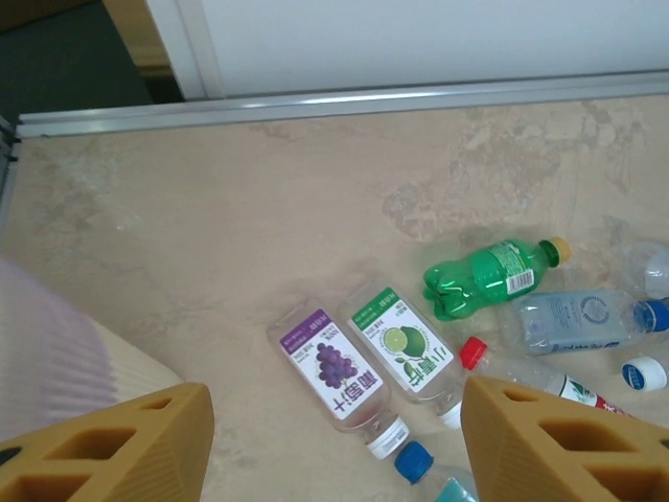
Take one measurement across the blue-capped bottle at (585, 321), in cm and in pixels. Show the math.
Real size: about 5.6 cm
Edge pixels: (582, 291), (588, 348)
Apparent size = sqrt((588 - 582)^2 + (348 - 291)^2) = 57 px
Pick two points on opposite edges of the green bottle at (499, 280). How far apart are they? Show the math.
Real size: about 5.7 cm
Edge pixels: (488, 247), (507, 300)
Apparent size = sqrt((507 - 488)^2 + (300 - 247)^2) = 56 px
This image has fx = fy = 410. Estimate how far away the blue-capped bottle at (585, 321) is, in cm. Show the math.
Distance from the camera = focal length * real size / apparent size = 410 * 5.6 / 57 = 40.3 cm
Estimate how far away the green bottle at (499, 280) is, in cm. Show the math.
Distance from the camera = focal length * real size / apparent size = 410 * 5.7 / 56 = 41.7 cm
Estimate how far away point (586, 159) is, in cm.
53.4
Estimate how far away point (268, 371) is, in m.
0.416
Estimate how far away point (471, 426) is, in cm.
8.8
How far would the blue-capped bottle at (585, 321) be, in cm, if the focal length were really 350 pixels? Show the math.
Distance from the camera = focal length * real size / apparent size = 350 * 5.6 / 57 = 34.4 cm
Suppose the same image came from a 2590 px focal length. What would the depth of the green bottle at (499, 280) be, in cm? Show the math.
Distance from the camera = focal length * real size / apparent size = 2590 * 5.7 / 56 = 263.6 cm
